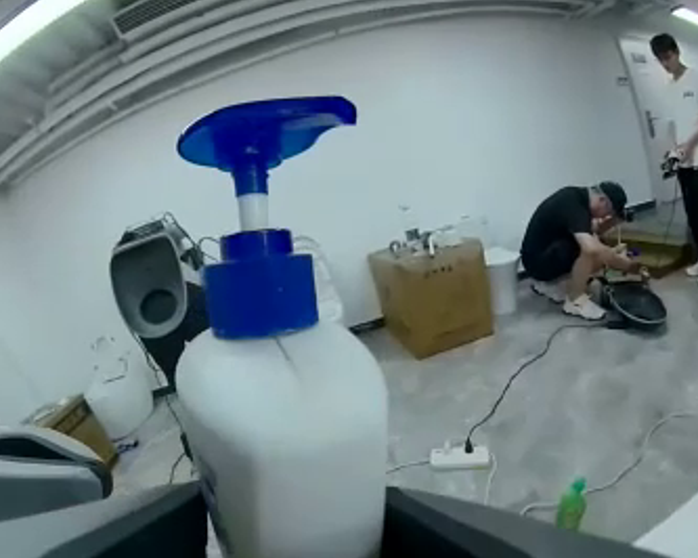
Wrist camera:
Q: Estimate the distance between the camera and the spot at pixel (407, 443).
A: Roughly 4 ft from the viewpoint.
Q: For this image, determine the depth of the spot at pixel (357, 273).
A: The depth is 9 ft.
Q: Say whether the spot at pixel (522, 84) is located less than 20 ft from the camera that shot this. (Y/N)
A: Y
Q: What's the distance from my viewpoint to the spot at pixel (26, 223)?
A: It's 7 ft away.
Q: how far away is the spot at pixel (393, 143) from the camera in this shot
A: That's 9 ft.
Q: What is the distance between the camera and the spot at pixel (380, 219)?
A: I'd say 9 ft.
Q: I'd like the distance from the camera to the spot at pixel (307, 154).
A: 8 ft.
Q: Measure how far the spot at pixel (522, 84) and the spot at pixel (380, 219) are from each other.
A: About 7 ft, straight-line.
